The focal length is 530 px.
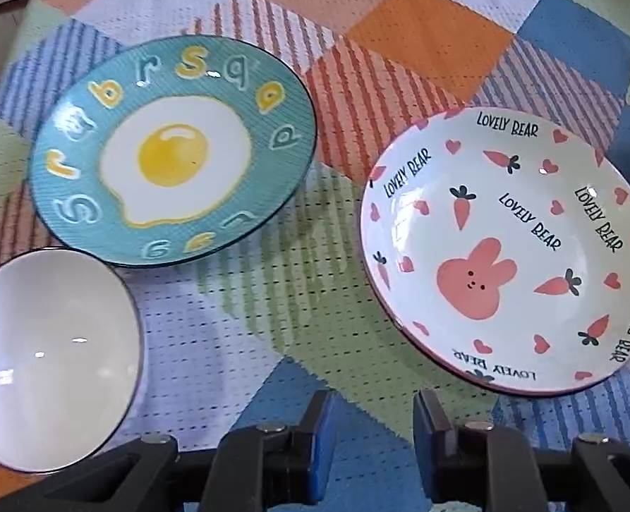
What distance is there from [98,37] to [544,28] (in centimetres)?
42.4

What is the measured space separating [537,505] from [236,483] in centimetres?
4.8

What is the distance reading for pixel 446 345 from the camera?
28.4 centimetres

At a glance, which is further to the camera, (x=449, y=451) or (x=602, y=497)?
(x=449, y=451)

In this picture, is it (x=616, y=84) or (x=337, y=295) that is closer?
(x=337, y=295)

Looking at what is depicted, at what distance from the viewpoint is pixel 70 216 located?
31.7cm

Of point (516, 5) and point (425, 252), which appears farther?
point (516, 5)

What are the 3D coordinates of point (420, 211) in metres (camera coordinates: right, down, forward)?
(0.066, -0.028, 0.327)

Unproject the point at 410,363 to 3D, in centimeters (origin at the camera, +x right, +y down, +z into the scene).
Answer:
(5.5, 6.3, 29.9)

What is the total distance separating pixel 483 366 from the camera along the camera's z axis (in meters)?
0.273

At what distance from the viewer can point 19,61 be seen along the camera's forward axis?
411 mm

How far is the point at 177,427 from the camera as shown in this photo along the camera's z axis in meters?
0.277

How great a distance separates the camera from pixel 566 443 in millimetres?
276

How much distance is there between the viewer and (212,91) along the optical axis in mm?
380

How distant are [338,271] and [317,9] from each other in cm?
26.2

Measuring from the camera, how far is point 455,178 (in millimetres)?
339

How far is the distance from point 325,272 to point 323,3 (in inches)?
10.74

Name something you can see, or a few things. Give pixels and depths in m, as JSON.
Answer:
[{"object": "patchwork cloth", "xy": [434, 22], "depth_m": 0.443}]
